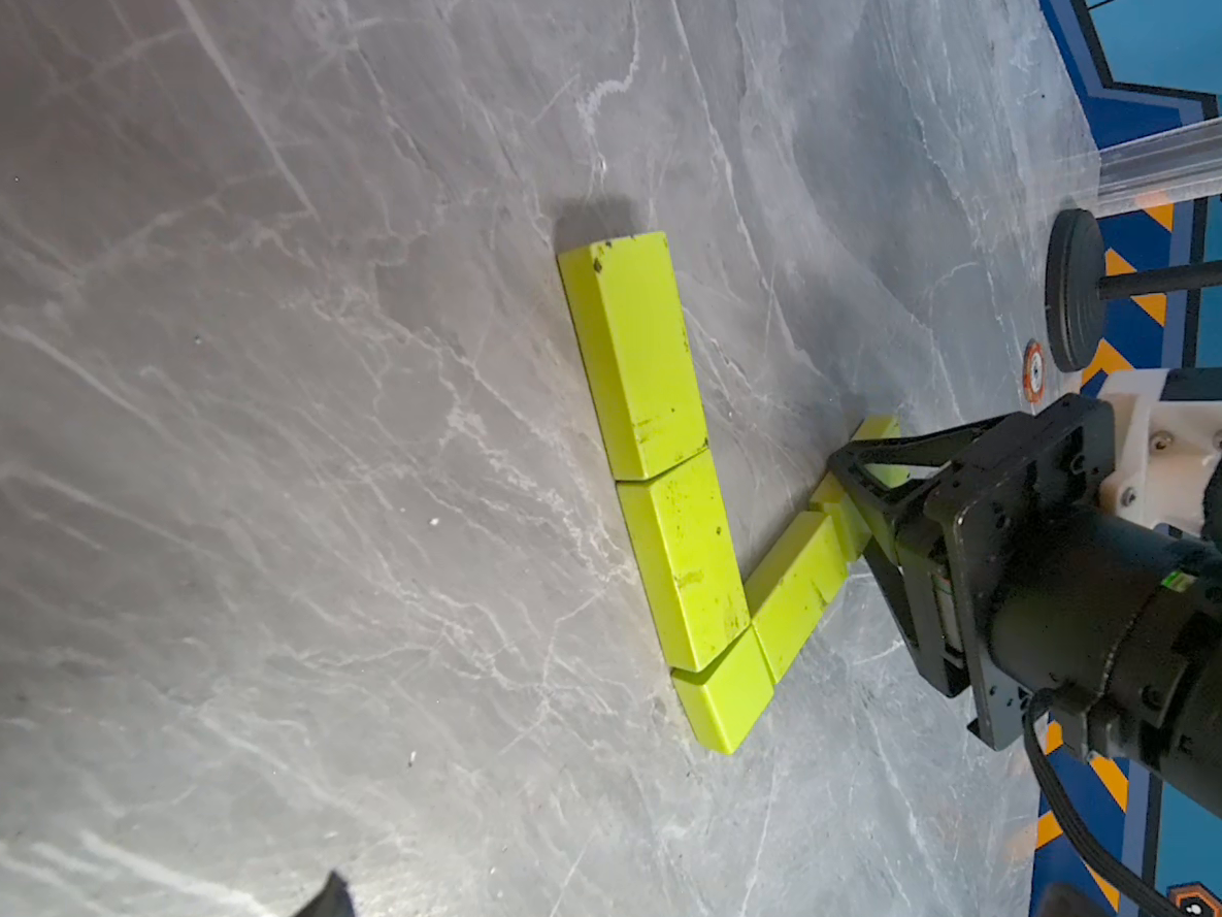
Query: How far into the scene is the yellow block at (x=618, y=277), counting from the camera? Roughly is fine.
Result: 0.18 meters
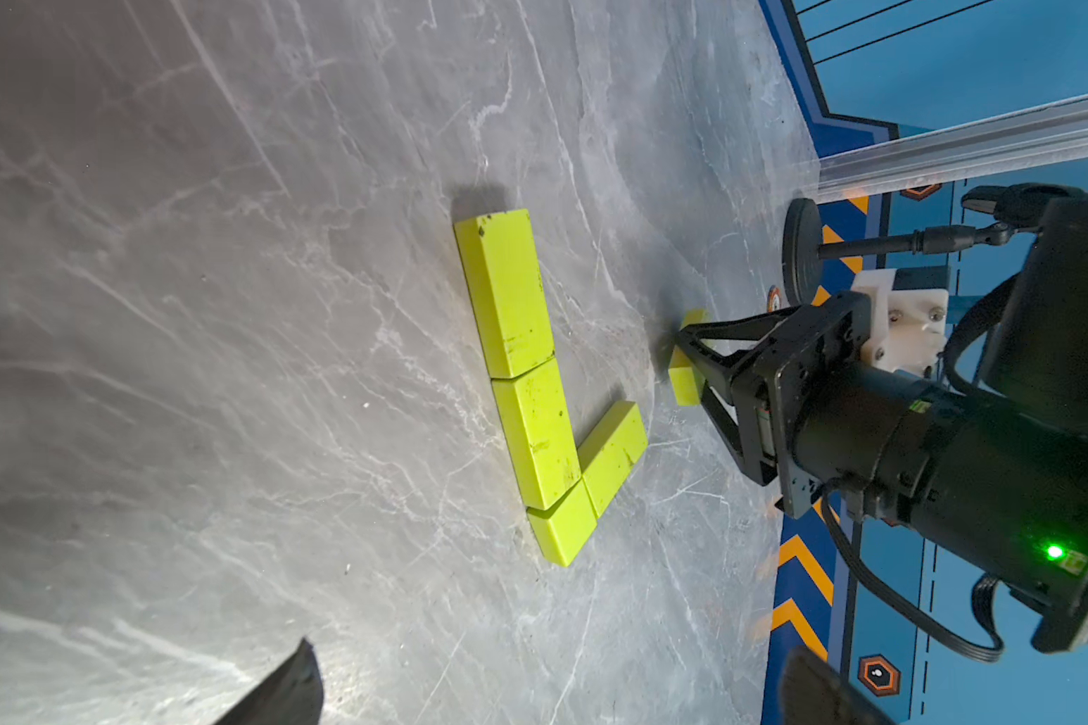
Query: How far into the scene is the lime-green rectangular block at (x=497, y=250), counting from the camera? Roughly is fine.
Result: 0.18 meters
